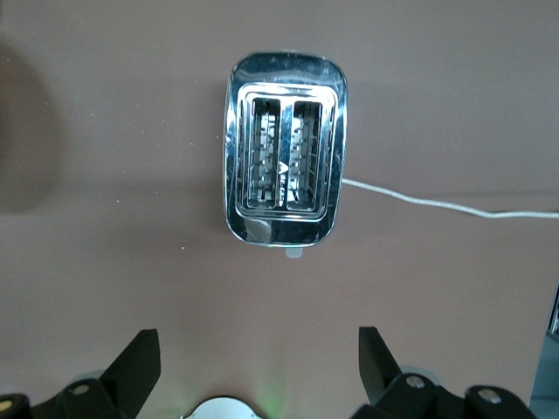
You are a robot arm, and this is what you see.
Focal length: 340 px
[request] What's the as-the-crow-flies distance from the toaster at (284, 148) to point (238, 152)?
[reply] approximately 0.059 metres
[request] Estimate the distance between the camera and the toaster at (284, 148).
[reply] approximately 0.427 metres
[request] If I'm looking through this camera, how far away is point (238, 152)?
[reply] approximately 0.429 metres
